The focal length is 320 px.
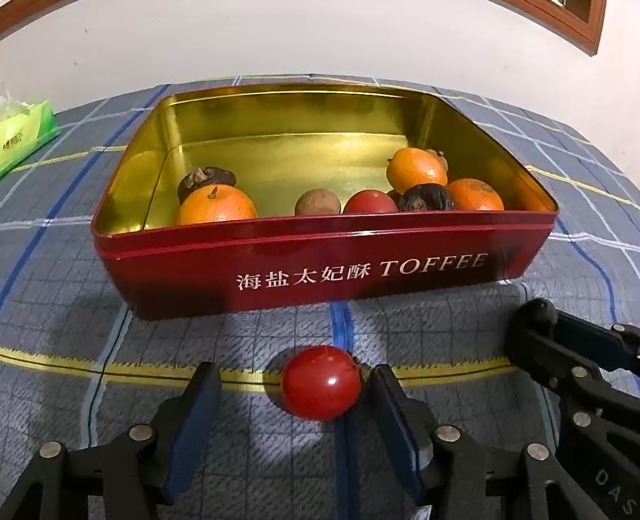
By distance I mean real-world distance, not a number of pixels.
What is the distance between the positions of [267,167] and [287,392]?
172 mm

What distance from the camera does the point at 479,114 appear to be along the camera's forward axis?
1.326 ft

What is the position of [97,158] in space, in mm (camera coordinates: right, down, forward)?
(-206, -101, 242)

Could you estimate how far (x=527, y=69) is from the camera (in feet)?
1.792

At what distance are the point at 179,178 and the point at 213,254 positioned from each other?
13.8cm

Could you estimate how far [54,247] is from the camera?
16.2 centimetres

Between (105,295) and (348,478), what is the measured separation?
144 mm

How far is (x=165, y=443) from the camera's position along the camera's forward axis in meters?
0.064

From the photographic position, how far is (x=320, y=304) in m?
0.149

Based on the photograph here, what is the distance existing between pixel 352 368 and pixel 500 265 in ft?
0.356

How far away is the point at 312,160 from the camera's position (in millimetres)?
241

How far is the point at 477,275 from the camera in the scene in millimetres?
161

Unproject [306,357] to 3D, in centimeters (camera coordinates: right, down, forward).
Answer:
(-0.4, 3.3, 10.7)

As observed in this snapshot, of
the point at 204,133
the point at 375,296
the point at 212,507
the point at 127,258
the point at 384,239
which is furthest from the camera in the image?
the point at 204,133

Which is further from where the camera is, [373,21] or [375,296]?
[373,21]

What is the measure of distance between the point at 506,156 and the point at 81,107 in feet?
1.834

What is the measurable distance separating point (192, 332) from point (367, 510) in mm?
103

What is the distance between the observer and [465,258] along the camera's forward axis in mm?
148

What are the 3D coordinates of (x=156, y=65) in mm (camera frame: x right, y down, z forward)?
(-295, -375, 472)

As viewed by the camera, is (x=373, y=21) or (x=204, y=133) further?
(x=373, y=21)

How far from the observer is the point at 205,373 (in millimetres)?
100

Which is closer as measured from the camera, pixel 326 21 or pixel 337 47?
pixel 326 21

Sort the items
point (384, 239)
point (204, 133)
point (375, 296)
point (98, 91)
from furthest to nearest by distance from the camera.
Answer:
point (98, 91), point (204, 133), point (375, 296), point (384, 239)
